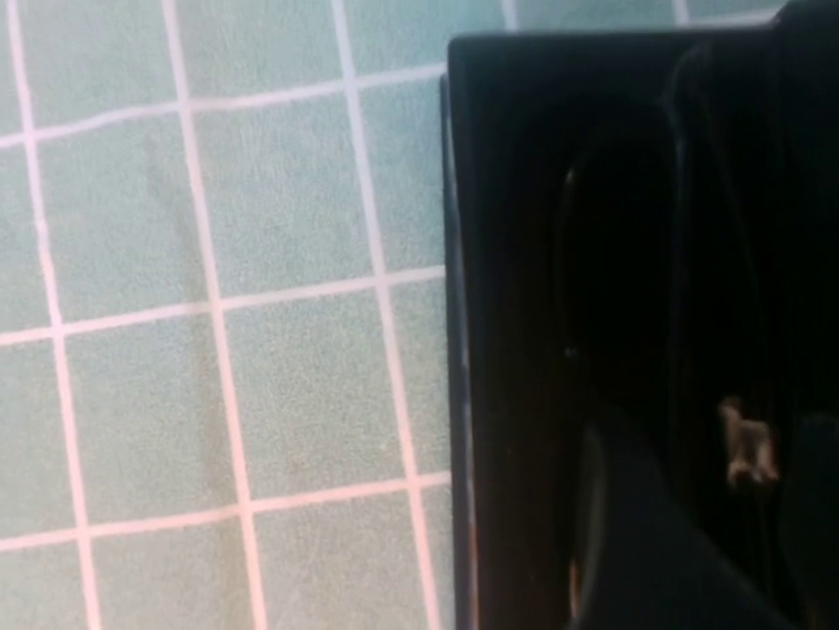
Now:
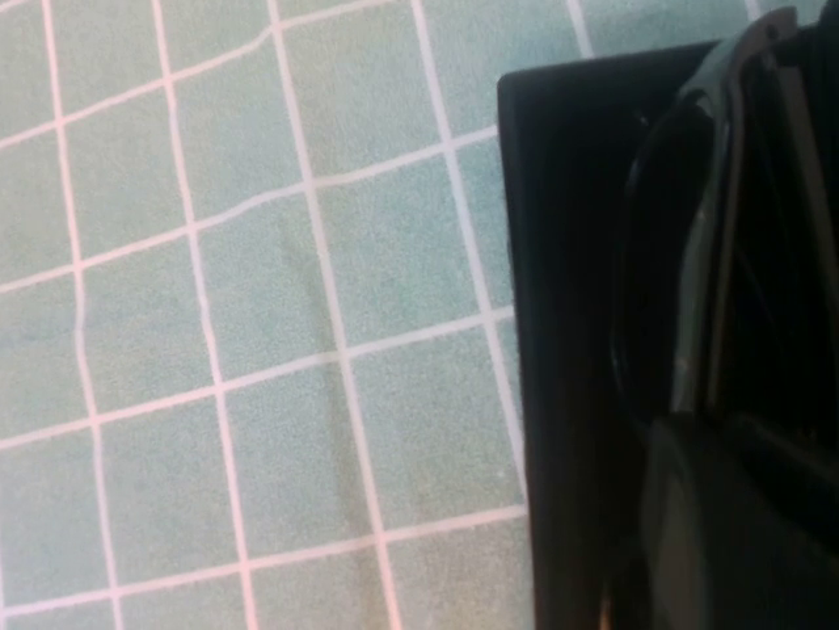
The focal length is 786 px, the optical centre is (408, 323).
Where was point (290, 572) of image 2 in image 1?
[139, 542]
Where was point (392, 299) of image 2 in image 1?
[276, 250]
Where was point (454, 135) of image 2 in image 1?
[358, 74]
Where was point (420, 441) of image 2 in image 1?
[298, 407]
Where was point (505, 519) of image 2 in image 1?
[383, 492]
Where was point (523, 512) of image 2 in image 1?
[404, 486]
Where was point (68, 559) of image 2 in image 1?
out of view
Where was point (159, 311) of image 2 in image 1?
out of view
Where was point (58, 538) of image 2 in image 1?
out of view
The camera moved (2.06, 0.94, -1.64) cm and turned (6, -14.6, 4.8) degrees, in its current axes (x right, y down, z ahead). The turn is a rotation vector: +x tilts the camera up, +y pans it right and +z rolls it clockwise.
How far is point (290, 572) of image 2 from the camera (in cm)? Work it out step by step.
In image 1: (139, 542)
Lens distortion: small
With the camera's turn undone = (139, 542) rotated by (-6, 14.6, -4.8) degrees = (365, 634)
Parallax in x = 365 − 290 = 75 px
Pixels from centre = 365 − 408 = -43 px
Depth = (focal length × move right − pixels from centre × move ahead) / parallax = (786 × 2.06 − (-43) × (-1.64)) / 75 = (1619.16 − 70.52) / 75 = 1548.64 / 75 = 20.6 cm
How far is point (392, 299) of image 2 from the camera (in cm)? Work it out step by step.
In image 1: (276, 250)
Lens distortion: small
With the camera's turn undone = (276, 250) rotated by (-6, 14.6, -4.8) degrees = (476, 336)
Parallax in x = 476 − 392 = 84 px
Pixels from centre = 476 − 408 = 68 px
Depth = (focal length × move right − pixels from centre × move ahead) / parallax = (786 × 2.06 − 68 × (-1.64)) / 84 = (1619.16 − (-111.52)) / 84 = 1730.68 / 84 = 20.6 cm
